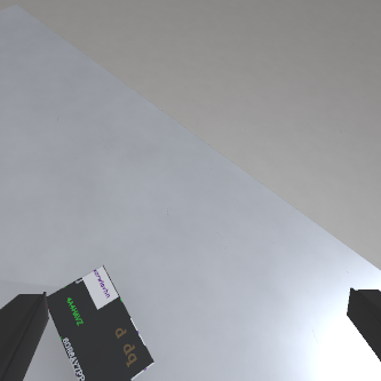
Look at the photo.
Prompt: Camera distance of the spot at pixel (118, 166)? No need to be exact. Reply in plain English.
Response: Approximately 40 centimeters.

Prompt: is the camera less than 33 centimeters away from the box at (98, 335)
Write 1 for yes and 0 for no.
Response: 1

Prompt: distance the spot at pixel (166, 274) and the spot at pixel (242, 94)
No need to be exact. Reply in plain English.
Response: It's about 122 centimeters.

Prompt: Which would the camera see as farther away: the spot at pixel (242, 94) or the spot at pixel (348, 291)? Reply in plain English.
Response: The spot at pixel (242, 94) is deeper.

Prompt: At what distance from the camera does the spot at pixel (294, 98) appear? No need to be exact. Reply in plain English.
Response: 150 centimeters from the camera.

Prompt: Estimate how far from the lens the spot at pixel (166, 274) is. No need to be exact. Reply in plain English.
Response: 35 centimeters.

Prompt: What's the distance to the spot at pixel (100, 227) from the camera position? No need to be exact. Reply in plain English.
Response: The camera is 36 centimeters from the spot at pixel (100, 227).

